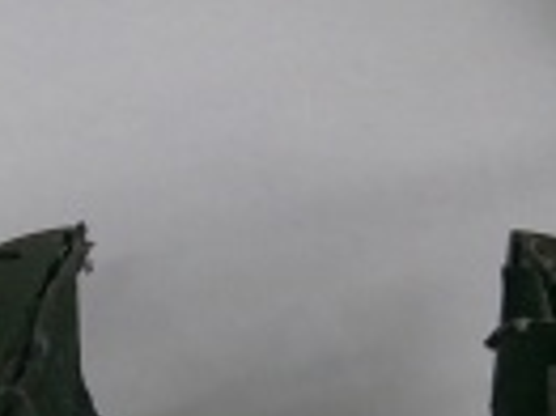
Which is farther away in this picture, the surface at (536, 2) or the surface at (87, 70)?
the surface at (536, 2)
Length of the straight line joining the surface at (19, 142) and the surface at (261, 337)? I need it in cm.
4.9 centimeters
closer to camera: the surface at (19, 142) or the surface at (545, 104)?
the surface at (19, 142)
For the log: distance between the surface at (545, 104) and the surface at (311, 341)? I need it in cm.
6.8 centimeters
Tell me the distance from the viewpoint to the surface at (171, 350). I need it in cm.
13.0 centimeters
